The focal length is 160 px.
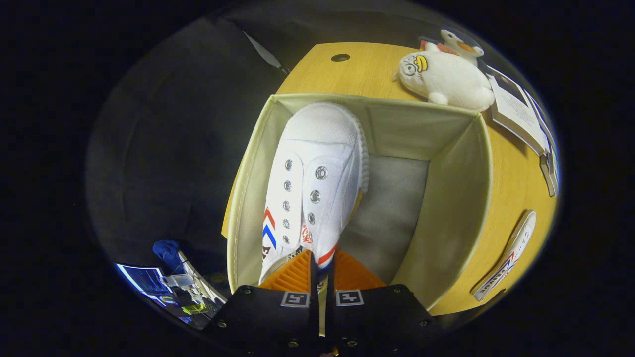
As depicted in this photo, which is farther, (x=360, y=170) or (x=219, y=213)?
(x=219, y=213)

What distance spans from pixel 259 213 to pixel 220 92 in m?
0.732

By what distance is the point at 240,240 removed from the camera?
5.41 inches

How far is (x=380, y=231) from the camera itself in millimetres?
241

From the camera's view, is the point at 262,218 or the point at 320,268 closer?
the point at 320,268

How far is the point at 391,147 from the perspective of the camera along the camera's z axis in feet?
0.658

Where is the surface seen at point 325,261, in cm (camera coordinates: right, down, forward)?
(0.3, 6.4, 10.7)

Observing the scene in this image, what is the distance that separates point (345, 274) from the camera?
0.300 ft

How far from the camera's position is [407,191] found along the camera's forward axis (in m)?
0.233

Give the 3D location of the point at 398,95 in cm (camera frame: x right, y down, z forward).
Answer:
(15.7, -21.0, 25.8)

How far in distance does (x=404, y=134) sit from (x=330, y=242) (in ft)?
0.454

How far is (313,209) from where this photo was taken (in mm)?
113

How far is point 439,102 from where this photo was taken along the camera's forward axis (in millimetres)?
177

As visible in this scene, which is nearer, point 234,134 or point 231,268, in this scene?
point 231,268

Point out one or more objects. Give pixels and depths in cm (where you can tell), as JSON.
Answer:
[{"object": "white canvas shoe", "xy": [317, 183]}, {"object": "smaller plush toy", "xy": [459, 42]}, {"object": "open pale fabric storage box", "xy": [459, 199]}, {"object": "yellow wooden table", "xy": [357, 69], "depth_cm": 30.1}, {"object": "white plush duck", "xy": [444, 76]}]

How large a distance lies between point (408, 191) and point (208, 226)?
86.8 centimetres

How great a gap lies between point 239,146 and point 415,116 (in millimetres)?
778

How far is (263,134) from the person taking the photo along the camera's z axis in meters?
0.146
